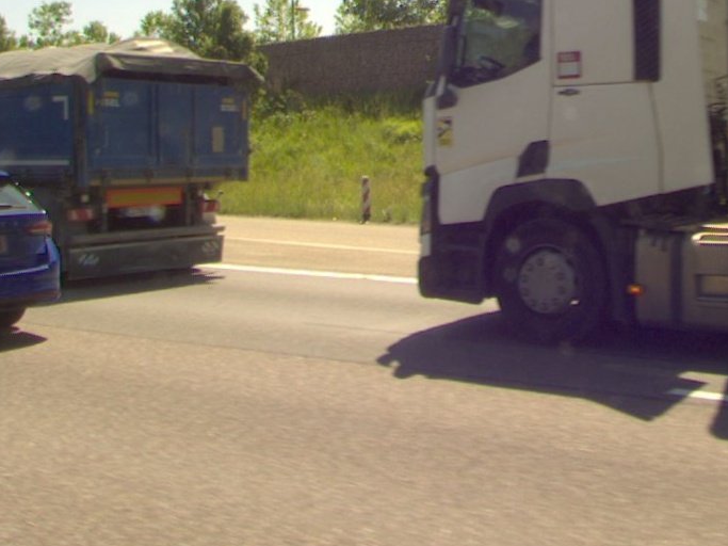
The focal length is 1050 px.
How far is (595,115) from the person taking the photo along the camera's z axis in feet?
25.3

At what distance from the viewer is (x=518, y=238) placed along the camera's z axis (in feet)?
27.1

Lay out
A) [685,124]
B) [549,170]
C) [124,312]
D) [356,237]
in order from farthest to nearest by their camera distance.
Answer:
[356,237]
[124,312]
[549,170]
[685,124]

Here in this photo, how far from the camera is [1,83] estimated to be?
12.5 meters

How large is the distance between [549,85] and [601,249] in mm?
1277

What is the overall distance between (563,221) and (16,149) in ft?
23.6

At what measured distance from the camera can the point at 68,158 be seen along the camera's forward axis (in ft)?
39.2

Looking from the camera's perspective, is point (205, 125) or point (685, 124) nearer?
point (685, 124)

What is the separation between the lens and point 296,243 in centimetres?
1809

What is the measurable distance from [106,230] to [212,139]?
167 centimetres

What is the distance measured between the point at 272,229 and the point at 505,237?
13449 mm

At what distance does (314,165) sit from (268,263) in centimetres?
1920

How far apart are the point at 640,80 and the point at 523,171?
1165mm

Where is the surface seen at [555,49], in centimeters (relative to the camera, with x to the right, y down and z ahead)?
(149, -165, 787)

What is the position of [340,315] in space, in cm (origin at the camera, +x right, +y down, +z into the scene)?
(-20, 37, 1009)

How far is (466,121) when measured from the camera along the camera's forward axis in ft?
27.6

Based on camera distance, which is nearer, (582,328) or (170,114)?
(582,328)

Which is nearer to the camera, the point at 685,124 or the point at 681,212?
the point at 685,124

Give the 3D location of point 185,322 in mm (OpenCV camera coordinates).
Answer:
(-1570, 406, 9725)

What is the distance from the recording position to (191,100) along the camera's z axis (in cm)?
1282

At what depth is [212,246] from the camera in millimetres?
13825

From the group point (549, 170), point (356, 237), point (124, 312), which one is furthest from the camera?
point (356, 237)

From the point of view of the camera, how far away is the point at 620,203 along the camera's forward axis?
767 cm
